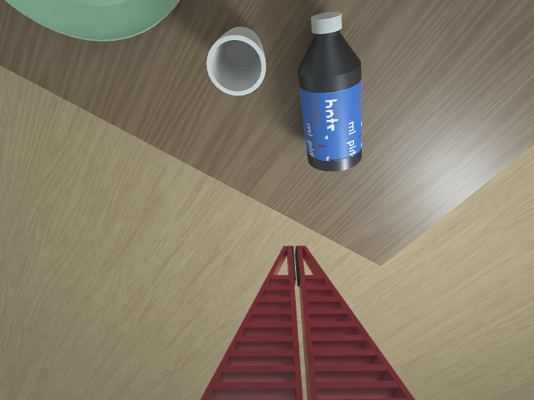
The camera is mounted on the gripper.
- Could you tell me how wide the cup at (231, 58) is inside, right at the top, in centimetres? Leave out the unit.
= 5.0
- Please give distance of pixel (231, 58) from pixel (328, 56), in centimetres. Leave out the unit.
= 11.6
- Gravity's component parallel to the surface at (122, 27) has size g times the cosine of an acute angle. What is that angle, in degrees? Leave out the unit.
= 66
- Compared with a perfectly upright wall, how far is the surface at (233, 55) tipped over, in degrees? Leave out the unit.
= 90
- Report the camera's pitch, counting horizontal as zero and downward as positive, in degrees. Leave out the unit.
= 53
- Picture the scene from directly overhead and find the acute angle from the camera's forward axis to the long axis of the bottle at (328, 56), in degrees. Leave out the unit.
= 11
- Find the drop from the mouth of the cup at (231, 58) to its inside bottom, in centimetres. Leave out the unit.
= 6.4
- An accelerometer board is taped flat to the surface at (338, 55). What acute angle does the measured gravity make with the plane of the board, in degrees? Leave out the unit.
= 52
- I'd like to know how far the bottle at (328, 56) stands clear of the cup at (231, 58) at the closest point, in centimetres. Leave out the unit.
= 3.7
